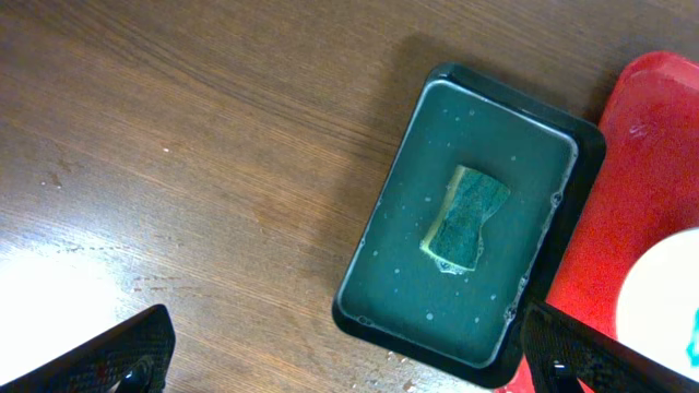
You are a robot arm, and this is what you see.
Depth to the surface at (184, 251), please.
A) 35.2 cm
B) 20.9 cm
A)
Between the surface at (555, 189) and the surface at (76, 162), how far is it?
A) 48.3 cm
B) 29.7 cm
A)
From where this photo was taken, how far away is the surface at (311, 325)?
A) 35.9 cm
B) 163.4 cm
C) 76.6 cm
A)
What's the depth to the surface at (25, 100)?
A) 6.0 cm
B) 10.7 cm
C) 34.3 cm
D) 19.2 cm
C)
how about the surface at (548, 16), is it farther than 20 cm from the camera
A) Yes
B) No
A)
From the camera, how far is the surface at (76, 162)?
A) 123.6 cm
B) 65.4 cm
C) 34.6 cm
C)
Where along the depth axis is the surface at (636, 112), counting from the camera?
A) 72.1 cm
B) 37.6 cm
B)
